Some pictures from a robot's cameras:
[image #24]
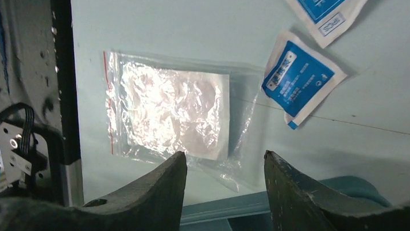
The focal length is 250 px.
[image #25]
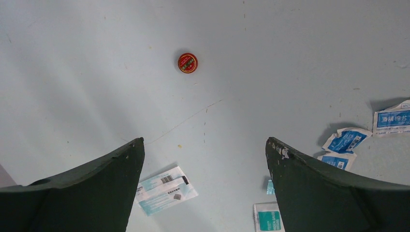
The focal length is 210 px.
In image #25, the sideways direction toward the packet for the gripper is right.
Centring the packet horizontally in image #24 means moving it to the left.
